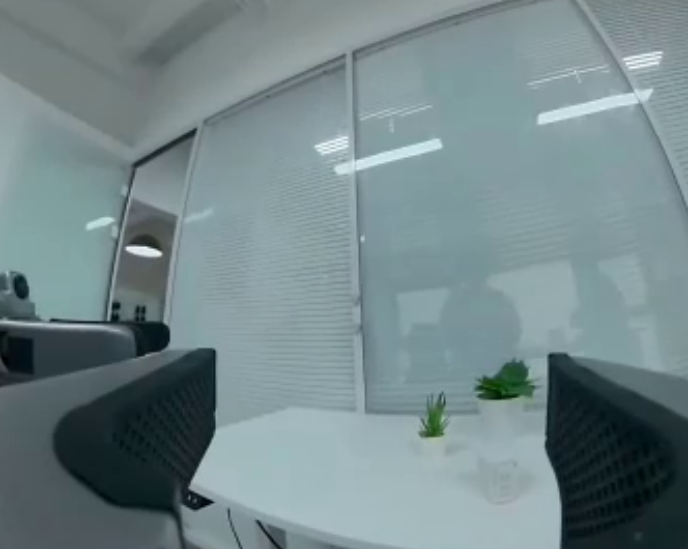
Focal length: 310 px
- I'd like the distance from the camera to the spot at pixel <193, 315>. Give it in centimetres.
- 143.4cm
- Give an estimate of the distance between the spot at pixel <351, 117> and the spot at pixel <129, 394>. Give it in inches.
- 51.2in
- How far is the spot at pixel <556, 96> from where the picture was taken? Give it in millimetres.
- 796mm
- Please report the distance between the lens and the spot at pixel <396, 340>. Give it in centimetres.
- 97.8cm
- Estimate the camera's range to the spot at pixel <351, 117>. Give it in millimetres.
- 1174mm
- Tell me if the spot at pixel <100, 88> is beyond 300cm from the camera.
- no
